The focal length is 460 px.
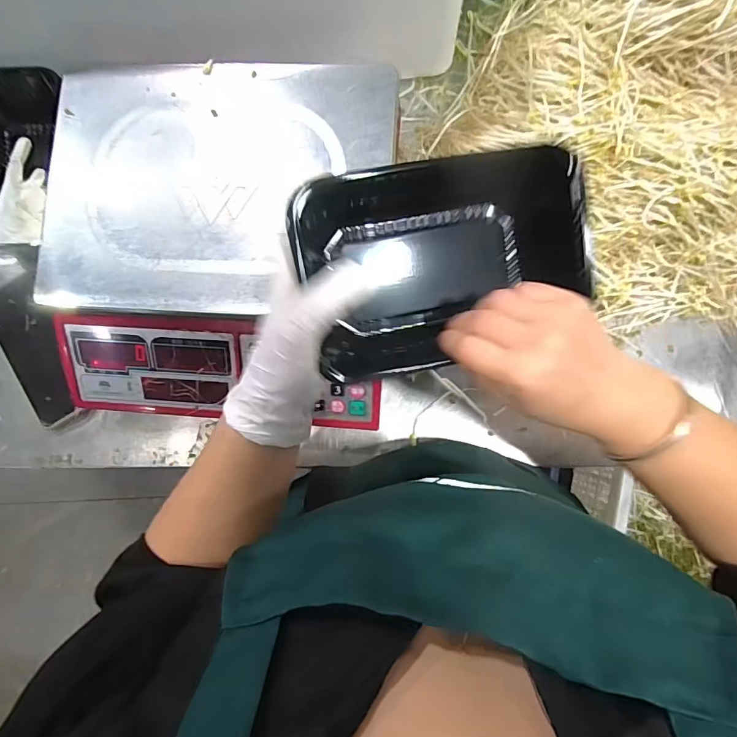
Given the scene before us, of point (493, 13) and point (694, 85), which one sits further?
point (493, 13)

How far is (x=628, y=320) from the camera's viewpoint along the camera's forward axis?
0.454 metres

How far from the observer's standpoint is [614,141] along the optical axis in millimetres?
404

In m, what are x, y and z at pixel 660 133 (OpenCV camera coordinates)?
(0.254, -0.204, 0.399)

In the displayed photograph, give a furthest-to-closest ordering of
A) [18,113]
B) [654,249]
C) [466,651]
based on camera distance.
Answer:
[18,113] > [654,249] > [466,651]

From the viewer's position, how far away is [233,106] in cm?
38.4

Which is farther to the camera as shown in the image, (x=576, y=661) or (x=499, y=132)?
(x=499, y=132)

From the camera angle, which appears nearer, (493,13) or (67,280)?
(67,280)

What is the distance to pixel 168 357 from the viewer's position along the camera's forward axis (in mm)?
415

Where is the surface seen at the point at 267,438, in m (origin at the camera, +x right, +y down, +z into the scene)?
(-0.062, 0.043, 0.283)

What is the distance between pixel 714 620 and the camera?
0.682 feet

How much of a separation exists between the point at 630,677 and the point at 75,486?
1492 millimetres

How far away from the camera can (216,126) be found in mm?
384

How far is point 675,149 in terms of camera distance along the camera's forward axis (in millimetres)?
393

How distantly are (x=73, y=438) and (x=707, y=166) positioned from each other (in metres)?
0.647

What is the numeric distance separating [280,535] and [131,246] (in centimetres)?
27.1

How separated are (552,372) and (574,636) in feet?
0.397

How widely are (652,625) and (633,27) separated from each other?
0.468 metres

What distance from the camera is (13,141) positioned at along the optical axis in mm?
490

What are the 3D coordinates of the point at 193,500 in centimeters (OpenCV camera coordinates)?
(-11.6, 8.8, 30.4)

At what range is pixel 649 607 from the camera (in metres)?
0.207

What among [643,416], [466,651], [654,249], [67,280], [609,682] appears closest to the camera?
[609,682]

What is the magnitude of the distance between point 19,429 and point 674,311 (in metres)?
0.668
